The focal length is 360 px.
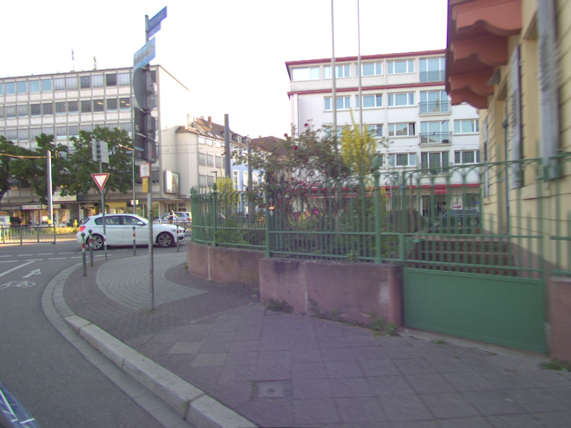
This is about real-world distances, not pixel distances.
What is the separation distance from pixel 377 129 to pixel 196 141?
48523 mm

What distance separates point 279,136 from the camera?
5012 mm

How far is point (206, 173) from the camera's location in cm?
5184

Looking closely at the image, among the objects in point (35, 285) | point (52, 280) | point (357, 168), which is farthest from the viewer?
point (52, 280)

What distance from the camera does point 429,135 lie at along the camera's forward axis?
34.1 m

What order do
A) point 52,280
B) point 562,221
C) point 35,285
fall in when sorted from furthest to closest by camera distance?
1. point 52,280
2. point 35,285
3. point 562,221

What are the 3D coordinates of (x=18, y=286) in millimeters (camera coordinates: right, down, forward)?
(-5496, 1461, 7261)

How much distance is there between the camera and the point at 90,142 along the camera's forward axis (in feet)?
130

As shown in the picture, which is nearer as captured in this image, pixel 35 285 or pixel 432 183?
pixel 432 183

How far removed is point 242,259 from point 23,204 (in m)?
50.7

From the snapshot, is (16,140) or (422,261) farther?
(16,140)

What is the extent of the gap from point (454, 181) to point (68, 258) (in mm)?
12608

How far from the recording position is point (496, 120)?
25.7 ft

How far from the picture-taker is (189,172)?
48.9 metres

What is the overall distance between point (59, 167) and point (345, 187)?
43800 millimetres

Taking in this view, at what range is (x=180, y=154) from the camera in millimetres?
48943

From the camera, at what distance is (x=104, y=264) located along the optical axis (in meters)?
10.1

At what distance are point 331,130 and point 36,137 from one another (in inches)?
2134

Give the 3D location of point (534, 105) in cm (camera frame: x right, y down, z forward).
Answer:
(348, -148, 502)

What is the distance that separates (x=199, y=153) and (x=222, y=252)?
1820 inches

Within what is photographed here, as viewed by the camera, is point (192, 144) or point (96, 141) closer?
point (96, 141)

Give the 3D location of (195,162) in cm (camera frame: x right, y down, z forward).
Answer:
(-1269, -700, 4981)

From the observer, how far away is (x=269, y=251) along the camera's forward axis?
19.4 feet
